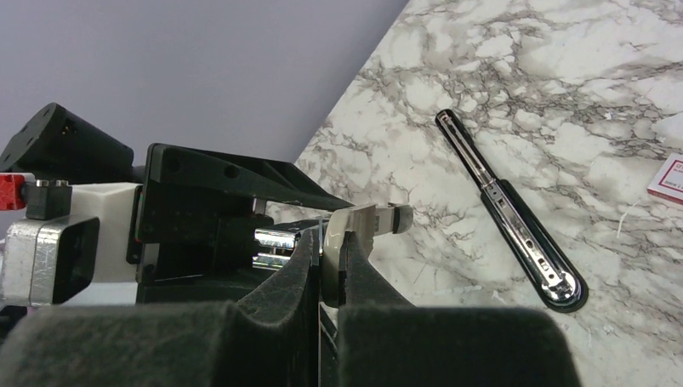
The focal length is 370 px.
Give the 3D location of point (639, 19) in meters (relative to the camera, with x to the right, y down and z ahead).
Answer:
(0.332, -0.195, 0.399)

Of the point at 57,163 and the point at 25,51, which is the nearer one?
the point at 57,163

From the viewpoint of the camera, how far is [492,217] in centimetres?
41.5

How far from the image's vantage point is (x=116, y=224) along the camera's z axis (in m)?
0.219

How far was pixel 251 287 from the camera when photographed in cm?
23.1

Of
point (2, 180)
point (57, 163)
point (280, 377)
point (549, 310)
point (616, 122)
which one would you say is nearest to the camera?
point (280, 377)

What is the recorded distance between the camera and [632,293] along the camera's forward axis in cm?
30.9

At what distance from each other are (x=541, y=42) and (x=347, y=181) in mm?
343

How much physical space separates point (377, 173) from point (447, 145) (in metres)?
0.122

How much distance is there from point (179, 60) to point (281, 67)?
0.178 m

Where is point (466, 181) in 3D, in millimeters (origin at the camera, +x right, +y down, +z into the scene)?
(159, -15, 465)

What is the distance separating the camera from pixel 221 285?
0.756 ft

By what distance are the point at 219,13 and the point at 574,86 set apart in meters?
0.543

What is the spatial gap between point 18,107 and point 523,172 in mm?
702

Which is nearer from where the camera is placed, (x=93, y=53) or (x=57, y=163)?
(x=57, y=163)

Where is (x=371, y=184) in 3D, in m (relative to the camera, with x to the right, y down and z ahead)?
(0.047, -0.015, 0.581)

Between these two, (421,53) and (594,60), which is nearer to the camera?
(594,60)

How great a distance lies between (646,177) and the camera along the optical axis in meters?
0.335

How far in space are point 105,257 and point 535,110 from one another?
1.498 feet

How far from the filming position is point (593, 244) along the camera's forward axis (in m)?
0.342

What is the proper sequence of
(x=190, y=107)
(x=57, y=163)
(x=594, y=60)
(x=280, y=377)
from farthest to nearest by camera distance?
(x=190, y=107) > (x=594, y=60) > (x=57, y=163) > (x=280, y=377)

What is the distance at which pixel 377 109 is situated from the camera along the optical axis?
25.44 inches

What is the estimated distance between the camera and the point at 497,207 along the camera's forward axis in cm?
39.4
